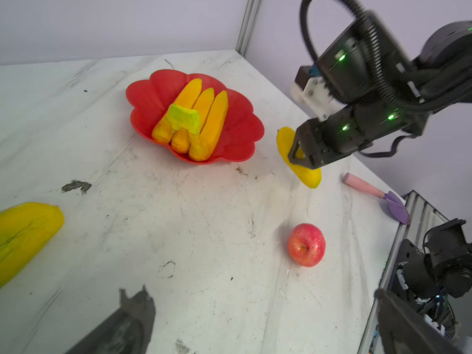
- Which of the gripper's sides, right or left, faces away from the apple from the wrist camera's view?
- Left
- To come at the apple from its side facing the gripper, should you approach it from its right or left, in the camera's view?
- Left
